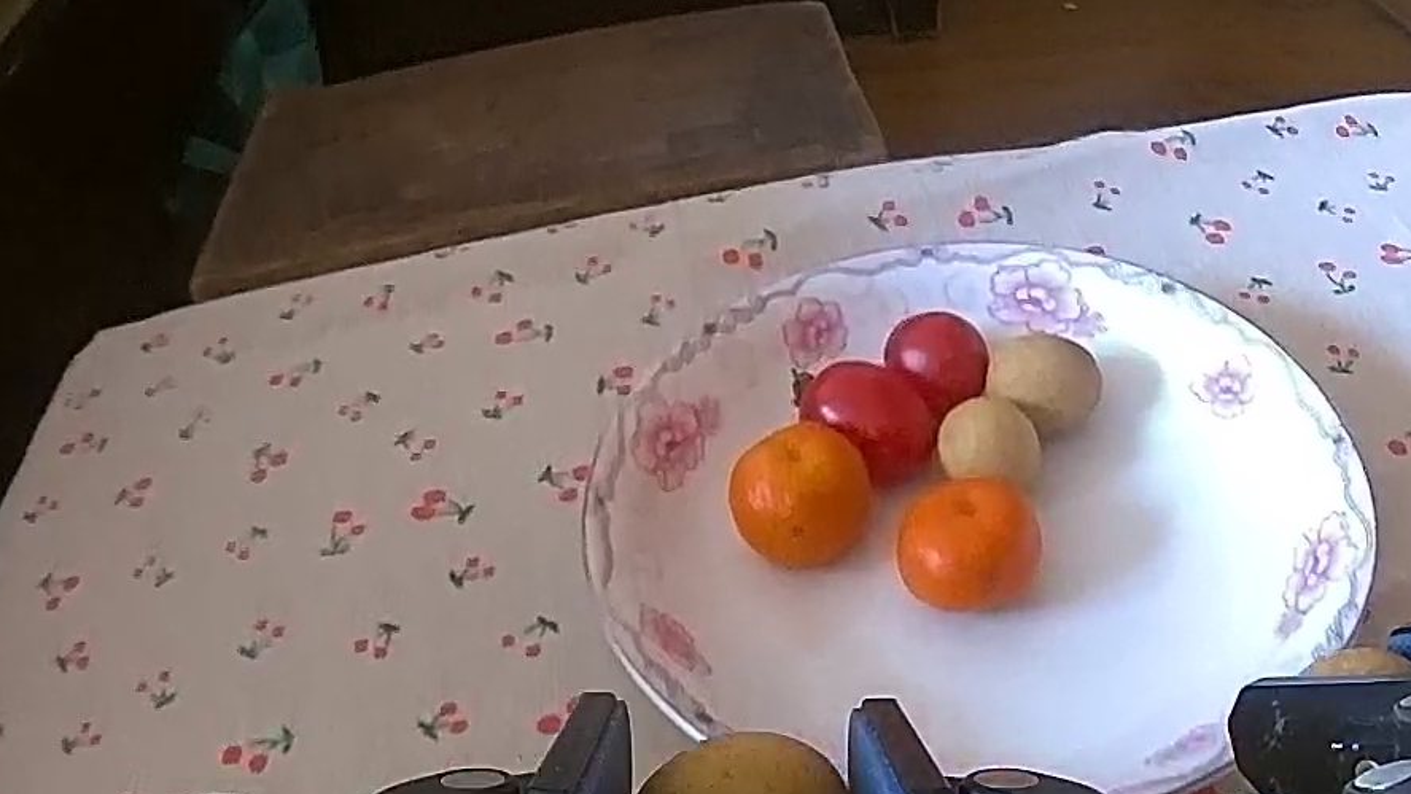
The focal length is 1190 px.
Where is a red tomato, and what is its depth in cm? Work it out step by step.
Location: (861, 400)
Edges: (823, 370), (924, 462)
Size in pixels = √((924 − 823)² + (462 − 370)²) = 137 px
Real size ≈ 3.5 cm
Distance = focal length × real size ÷ size in pixels = 1190 × 3.5 ÷ 137 = 30.4 cm
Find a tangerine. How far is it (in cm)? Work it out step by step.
Location: (799, 492)
Edges: (781, 428), (820, 566)
Size in pixels = √((820 − 781)² + (566 − 428)²) = 143 px
Real size ≈ 3.4 cm
Distance = focal length × real size ÷ size in pixels = 1190 × 3.4 ÷ 143 = 28.3 cm
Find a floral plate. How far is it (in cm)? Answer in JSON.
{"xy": [1206, 521], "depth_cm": 28.5}
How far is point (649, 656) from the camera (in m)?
0.247
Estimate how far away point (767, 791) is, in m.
0.140
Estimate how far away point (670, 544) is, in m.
0.287
